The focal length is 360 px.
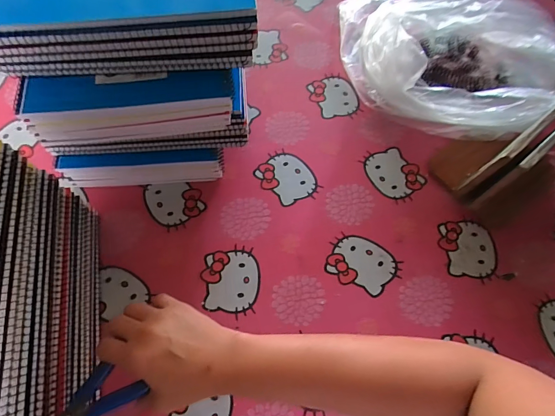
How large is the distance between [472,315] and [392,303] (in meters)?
0.097

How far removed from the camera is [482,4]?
0.579m

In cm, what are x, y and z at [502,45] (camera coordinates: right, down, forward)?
(35.5, -25.6, 58.0)

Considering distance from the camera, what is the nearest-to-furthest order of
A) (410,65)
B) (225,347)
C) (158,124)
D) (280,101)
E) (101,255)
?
1. (225,347)
2. (158,124)
3. (101,255)
4. (410,65)
5. (280,101)

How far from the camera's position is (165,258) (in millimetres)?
475

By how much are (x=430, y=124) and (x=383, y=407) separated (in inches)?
16.04

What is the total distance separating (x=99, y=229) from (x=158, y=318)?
0.219 meters

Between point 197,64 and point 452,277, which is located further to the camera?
point 452,277

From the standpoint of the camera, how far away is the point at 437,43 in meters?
0.638

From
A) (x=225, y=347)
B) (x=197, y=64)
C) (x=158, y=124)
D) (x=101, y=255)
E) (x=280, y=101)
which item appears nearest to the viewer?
(x=225, y=347)

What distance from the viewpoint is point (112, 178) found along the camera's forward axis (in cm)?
51.4

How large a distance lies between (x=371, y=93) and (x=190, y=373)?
0.461m

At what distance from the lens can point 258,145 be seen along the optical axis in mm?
545

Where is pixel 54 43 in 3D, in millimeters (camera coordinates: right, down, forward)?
(-199, -146, 325)

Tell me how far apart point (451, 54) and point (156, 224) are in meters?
0.553

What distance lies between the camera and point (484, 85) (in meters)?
0.589

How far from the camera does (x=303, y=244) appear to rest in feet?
1.597

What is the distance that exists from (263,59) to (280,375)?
0.500 metres

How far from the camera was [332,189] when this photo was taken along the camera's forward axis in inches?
20.38

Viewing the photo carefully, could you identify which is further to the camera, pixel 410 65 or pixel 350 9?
pixel 350 9

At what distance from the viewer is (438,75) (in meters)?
0.607

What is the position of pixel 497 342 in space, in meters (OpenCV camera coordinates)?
(0.265, 0.162, 0.436)

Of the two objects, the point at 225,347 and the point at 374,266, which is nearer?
the point at 225,347
